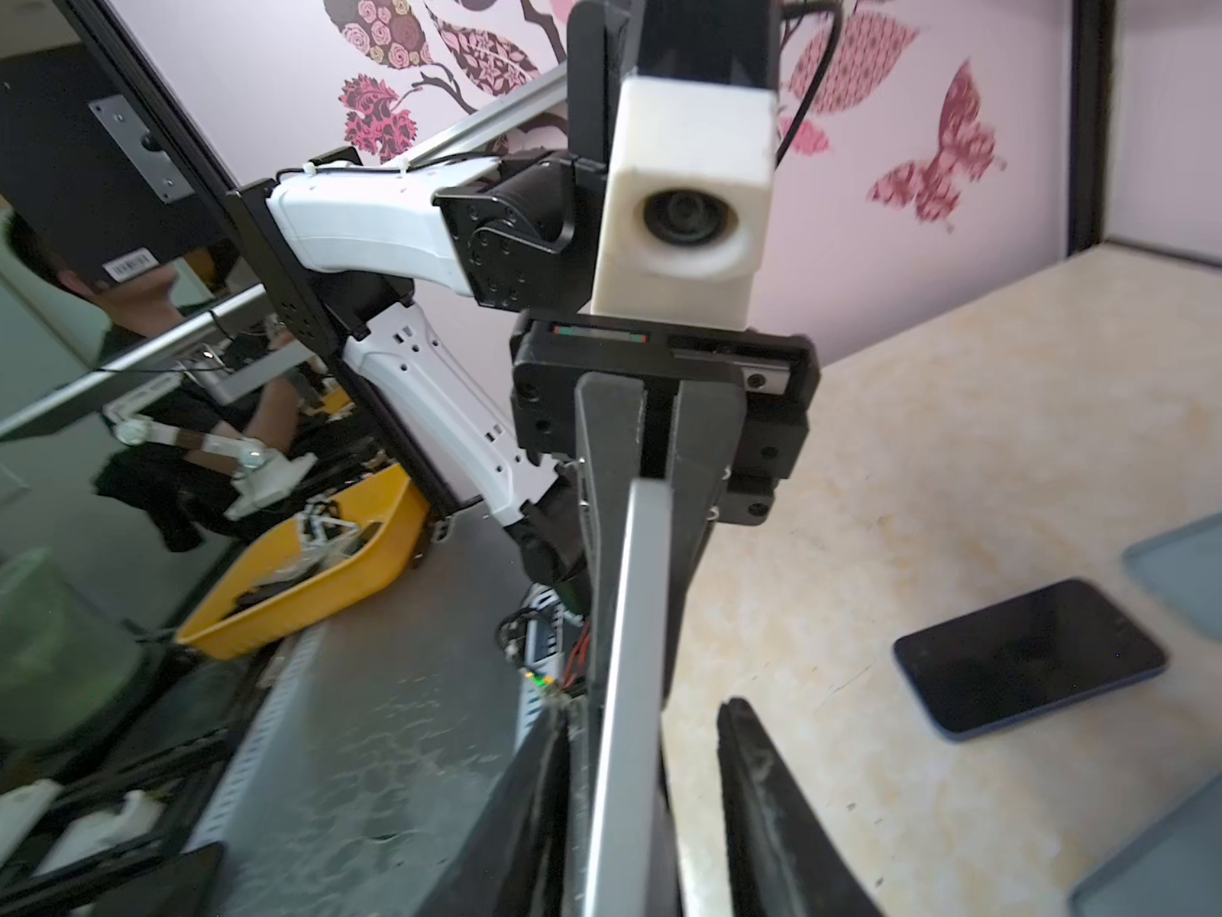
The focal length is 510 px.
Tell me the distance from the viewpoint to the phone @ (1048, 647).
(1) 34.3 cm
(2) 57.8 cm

(1)

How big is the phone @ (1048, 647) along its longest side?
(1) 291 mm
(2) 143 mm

(2)

